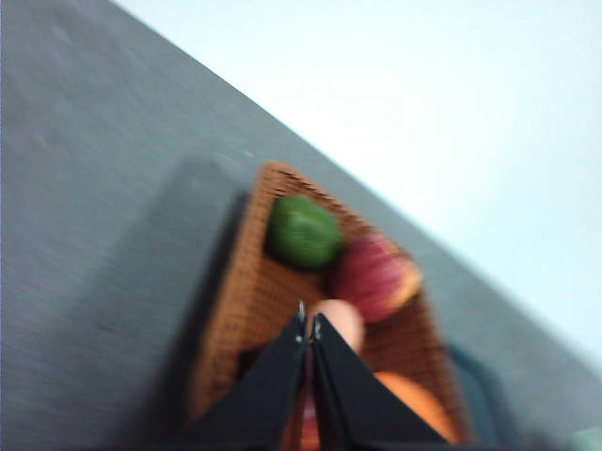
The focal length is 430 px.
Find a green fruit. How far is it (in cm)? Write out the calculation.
Position in the image: (304, 234)
Endpoints: (304, 195), (304, 268)
Apparent size = 268 - 195 = 73 px
Actual size ~ 6.3 cm
Distance from the camera = focal length * actual size / apparent size = 430 * 6.3 / 73 = 37.1 cm
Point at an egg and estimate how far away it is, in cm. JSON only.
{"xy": [343, 315], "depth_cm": 30.1}
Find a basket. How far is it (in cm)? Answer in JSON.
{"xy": [261, 290], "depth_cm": 32.7}
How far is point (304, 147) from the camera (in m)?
0.691
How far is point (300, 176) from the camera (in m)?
0.411
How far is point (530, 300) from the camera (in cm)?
84.4
